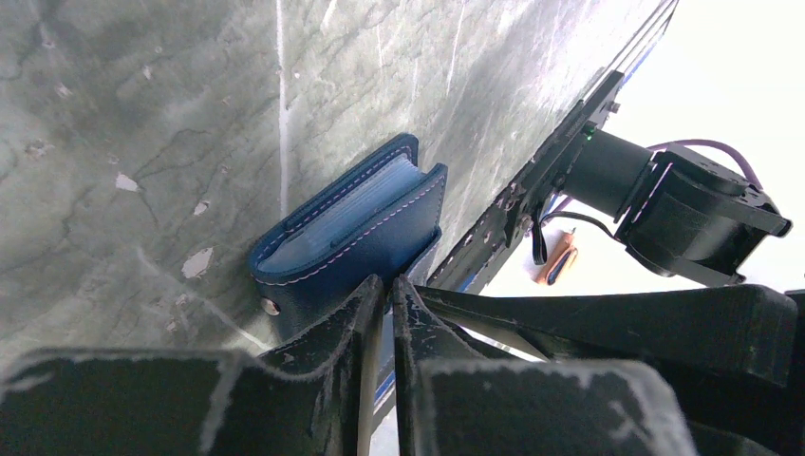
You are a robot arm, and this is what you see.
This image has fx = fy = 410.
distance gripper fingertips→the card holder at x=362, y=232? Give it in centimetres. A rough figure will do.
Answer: 3 cm
